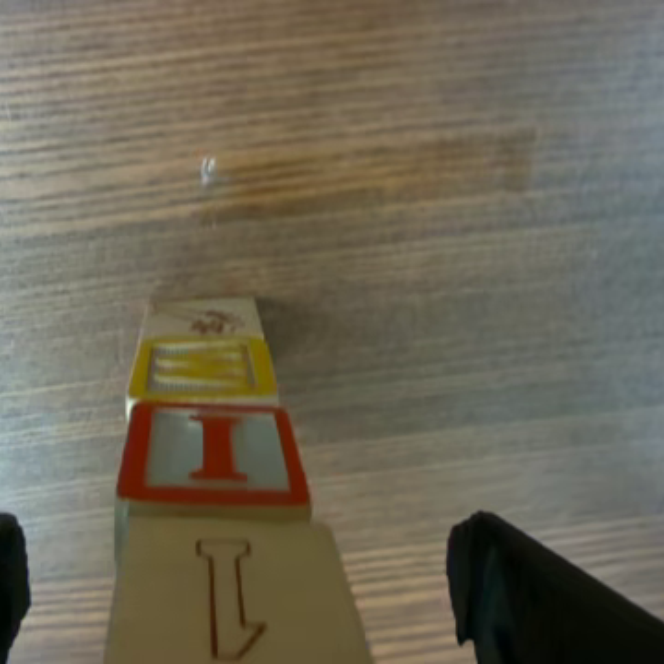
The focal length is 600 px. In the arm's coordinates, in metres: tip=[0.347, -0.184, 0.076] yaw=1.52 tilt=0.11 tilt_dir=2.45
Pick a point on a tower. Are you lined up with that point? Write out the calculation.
Tower: at (209, 454)
Going straight down, the gripper lands at: (229, 340)
Offset right in the picture: about -0.006 m
Offset up in the picture: about 0.012 m, after correcting for the viewing angle (in raw pixels, the point is below the landing spot)
Picture right, in the arm's axes = (cos(yaw), sin(yaw)) = (cos(1.52), sin(1.52)) = (0.051, 0.999)
Picture up, in the arm's axes = (-sin(yaw), cos(yaw)) = (-0.999, 0.051)
Move = offset right * picture right + offset up * picture up = -0.006 * (0.051, 0.999) + 0.012 * (-0.999, 0.051) = (-0.012, -0.005) m
New position = tip + move = (0.347, -0.184) + (-0.012, -0.005) = (0.335, -0.189) m
Length of the move = sqrt((-0.012)^2 + (-0.005)^2) = 0.013 m
Lined up (within 0.02 m)? 0.013 < 0.02, so yes
